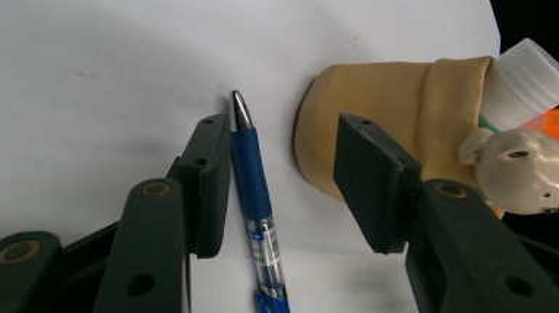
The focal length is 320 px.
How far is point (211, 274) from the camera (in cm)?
12.7
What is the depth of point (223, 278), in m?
0.13
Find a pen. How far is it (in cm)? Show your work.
Position in the image: (271, 294)
Opposite edges: (242, 204), (268, 200)
Apparent size = sqrt((268 - 242)**2 + (204 - 200)**2) = 26 px
True size ~ 1.1 cm
Depth = focal length * true size / apparent size = 320 * 1.1 / 26 = 13.5 cm
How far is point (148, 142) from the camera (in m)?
0.11
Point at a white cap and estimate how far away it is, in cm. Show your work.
Position in the image: (527, 85)
Opposite edges: (500, 57), (539, 115)
Apparent size = sqrt((539 - 500)**2 + (115 - 57)**2) = 70 px
True size ~ 2.5 cm
Depth = focal length * true size / apparent size = 320 * 2.5 / 70 = 11.4 cm
